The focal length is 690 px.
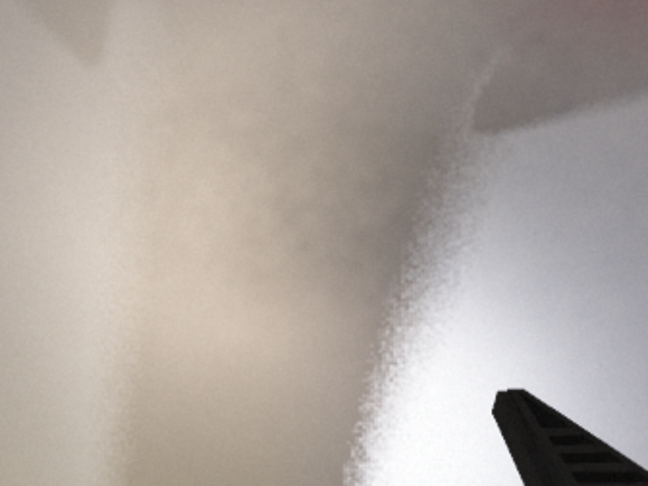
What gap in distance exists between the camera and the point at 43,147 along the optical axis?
217mm

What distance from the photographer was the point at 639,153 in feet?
0.660

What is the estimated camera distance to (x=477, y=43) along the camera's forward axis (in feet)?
0.645

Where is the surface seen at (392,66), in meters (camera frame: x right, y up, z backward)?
(0.018, 0.049, -0.200)

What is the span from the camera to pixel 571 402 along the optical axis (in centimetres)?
22.4

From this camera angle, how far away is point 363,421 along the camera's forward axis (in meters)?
0.233

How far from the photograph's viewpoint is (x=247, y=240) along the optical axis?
219 mm

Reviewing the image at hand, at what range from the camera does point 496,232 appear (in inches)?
8.31

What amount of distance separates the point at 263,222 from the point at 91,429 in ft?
0.349

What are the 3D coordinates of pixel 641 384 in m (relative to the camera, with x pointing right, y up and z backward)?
(0.094, -0.043, -0.220)

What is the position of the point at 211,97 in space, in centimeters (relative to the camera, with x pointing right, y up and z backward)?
(-3.4, 4.4, -20.7)

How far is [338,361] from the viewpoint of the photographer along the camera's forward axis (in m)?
0.228

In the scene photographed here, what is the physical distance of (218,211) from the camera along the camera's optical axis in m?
0.217
